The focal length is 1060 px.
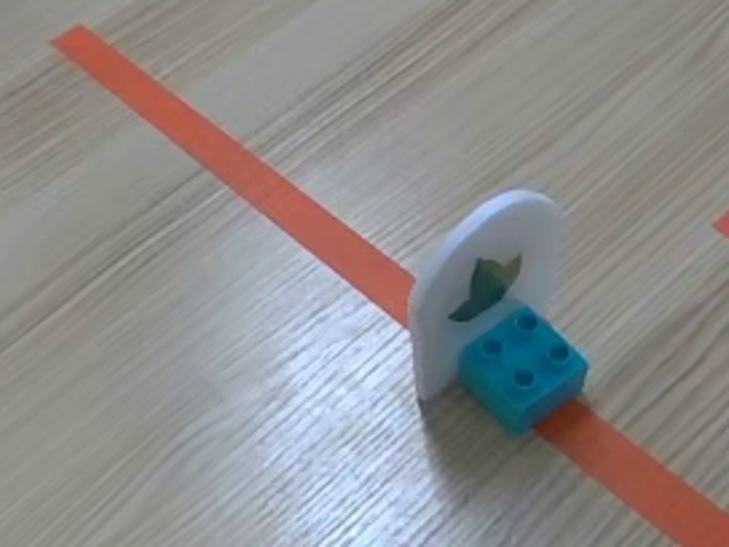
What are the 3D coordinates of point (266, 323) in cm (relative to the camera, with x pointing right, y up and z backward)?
(-4.0, -2.0, -42.2)

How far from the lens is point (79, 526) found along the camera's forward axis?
372mm

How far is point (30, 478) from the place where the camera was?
38.6cm

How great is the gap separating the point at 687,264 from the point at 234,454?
7.43 inches

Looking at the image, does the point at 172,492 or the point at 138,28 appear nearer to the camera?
the point at 172,492

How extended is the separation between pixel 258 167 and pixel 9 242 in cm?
11.7

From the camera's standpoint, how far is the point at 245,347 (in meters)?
0.415

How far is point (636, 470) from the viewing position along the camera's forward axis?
1.202 feet

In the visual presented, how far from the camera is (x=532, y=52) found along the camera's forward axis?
1.663ft

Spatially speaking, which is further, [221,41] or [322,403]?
[221,41]

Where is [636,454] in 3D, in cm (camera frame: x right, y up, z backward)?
(9.3, -6.3, -37.0)

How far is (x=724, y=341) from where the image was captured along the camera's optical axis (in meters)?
0.396

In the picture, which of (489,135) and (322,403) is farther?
(489,135)

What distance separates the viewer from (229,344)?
1.369 ft

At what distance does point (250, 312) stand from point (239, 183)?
73mm

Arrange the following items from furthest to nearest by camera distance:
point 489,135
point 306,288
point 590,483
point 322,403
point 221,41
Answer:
point 221,41 > point 489,135 > point 306,288 > point 322,403 > point 590,483

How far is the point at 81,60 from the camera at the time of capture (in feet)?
1.774

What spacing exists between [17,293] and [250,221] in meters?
0.106

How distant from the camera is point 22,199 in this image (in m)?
0.481

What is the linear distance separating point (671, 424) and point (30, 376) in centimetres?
24.6

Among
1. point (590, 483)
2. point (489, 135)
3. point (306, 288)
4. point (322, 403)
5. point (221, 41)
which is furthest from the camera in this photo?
point (221, 41)

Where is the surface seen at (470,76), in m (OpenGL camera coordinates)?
(0.047, 0.090, -0.501)

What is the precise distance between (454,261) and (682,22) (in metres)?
0.236
